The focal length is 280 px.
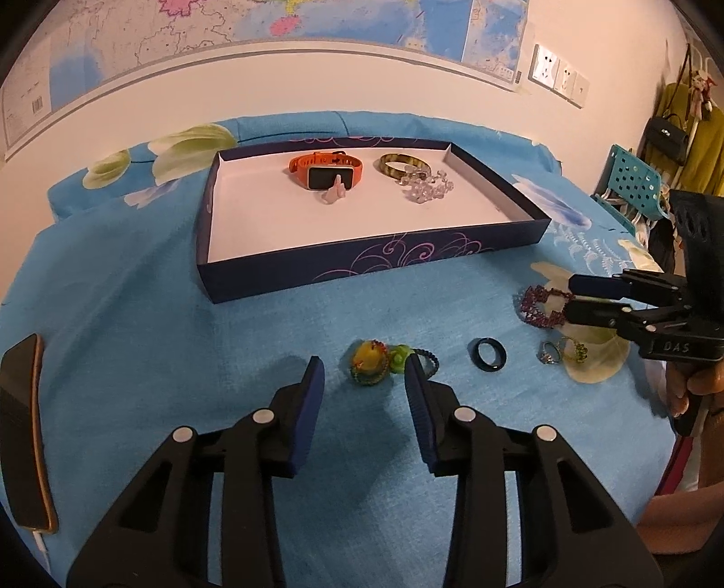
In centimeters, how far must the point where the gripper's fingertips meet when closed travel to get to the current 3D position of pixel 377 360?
0.8

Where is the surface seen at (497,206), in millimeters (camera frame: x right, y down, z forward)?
(154, -98, 283)

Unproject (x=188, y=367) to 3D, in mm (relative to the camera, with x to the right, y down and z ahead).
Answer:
(-92, 40, 122)

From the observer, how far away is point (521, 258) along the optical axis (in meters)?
0.223

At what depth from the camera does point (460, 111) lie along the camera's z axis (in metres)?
0.391

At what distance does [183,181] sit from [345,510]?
33.3 cm

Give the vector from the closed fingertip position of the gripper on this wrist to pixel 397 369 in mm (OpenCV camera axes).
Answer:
(17, 4, 6)

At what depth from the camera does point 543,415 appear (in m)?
0.126

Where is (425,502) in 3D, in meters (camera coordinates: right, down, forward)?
(0.027, 0.093, 0.095)

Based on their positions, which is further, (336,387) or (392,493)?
(336,387)

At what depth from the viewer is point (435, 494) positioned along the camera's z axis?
98 millimetres

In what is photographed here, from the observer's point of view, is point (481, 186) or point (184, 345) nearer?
point (184, 345)

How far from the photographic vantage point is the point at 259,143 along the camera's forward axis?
0.307m

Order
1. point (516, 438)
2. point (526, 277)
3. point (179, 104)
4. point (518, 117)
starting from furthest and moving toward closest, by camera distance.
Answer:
point (518, 117), point (179, 104), point (526, 277), point (516, 438)

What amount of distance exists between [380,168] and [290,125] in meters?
0.140

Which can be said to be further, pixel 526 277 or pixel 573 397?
pixel 526 277

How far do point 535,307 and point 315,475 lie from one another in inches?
7.25

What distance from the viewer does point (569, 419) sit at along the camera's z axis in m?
0.124

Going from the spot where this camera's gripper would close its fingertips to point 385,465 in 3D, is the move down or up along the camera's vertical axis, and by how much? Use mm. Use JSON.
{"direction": "down", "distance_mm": 43}

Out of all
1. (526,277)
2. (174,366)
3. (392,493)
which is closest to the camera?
(392,493)

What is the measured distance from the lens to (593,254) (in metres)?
0.257

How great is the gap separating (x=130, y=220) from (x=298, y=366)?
235 mm

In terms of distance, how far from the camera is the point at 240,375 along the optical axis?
0.412 ft

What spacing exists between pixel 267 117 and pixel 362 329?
31.6 centimetres

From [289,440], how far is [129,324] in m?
0.143

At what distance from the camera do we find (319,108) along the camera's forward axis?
32.3cm

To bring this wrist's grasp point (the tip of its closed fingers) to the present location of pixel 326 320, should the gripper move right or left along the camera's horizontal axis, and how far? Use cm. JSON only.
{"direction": "left", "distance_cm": 2.1}
